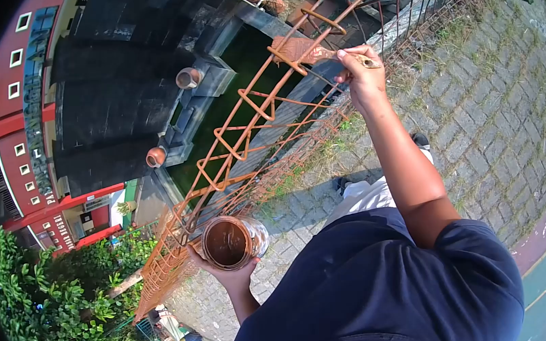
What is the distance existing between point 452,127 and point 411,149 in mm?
979

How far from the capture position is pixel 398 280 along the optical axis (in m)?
0.164

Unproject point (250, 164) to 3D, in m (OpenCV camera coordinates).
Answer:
(-0.215, -0.057, 2.022)

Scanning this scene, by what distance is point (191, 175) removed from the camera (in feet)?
10.831

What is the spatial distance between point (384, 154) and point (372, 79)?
131mm

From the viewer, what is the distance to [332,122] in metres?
1.187

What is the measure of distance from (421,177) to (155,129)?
2.873 metres

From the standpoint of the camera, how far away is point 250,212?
1576mm

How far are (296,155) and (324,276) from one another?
3.600ft

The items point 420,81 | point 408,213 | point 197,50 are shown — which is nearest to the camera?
point 408,213

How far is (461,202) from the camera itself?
2.801 ft

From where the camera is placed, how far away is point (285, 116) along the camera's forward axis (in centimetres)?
171.9

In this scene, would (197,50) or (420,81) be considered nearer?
(420,81)

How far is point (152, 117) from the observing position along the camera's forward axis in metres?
2.289

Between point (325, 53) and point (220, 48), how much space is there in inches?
94.93

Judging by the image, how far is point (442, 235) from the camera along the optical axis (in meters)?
0.191

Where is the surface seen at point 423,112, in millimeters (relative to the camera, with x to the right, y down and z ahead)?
(845, -347, 939)

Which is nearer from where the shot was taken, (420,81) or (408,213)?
(408,213)

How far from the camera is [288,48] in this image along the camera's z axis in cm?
32.9

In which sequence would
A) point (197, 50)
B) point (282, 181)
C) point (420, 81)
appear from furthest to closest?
point (197, 50), point (282, 181), point (420, 81)

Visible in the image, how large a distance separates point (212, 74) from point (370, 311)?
2264 mm

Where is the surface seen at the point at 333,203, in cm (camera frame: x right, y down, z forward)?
(40.1, 21.8, 134.2)
